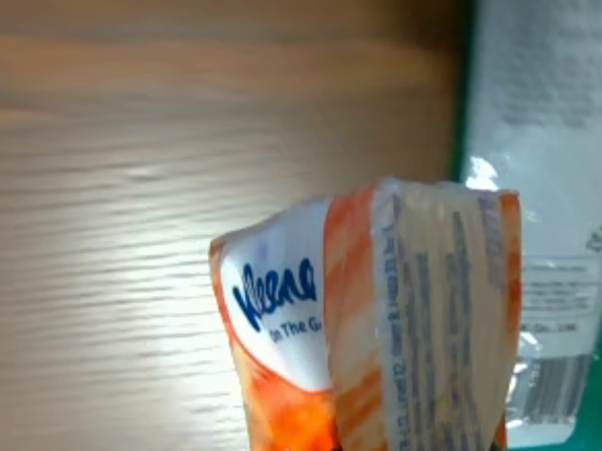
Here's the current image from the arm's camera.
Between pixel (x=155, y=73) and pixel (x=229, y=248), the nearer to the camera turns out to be pixel (x=229, y=248).
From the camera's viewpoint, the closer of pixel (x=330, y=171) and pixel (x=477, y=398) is pixel (x=477, y=398).
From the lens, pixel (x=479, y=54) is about 18.1 centimetres away.
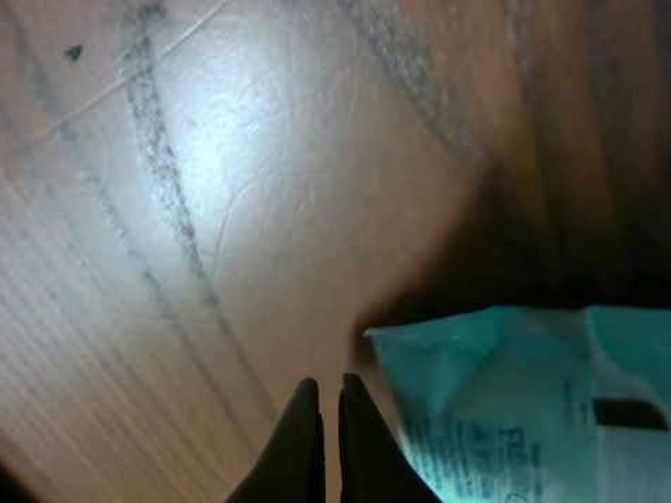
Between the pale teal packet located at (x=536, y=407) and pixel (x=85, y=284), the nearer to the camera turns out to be the pale teal packet located at (x=536, y=407).
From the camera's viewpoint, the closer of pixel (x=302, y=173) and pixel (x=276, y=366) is pixel (x=302, y=173).
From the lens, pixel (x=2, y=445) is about 16.1 centimetres away.
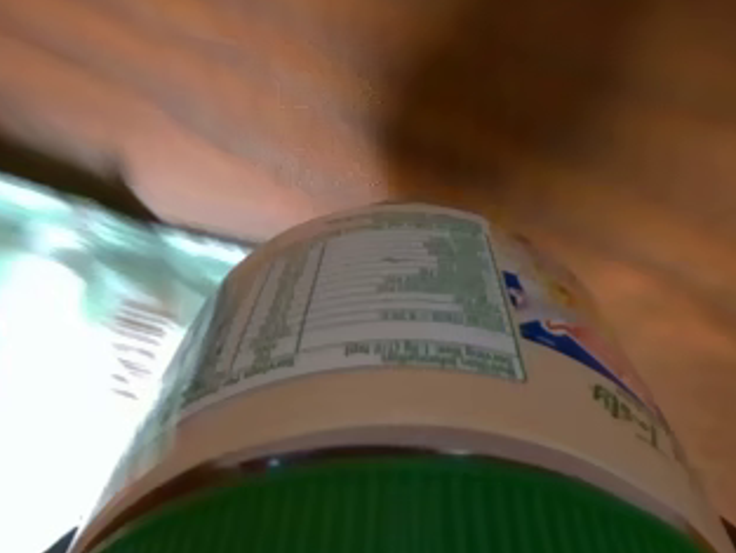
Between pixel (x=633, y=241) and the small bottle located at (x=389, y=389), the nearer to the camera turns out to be the small bottle located at (x=389, y=389).
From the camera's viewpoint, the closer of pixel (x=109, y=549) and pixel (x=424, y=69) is pixel (x=109, y=549).
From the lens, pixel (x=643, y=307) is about 18.3 centimetres away.
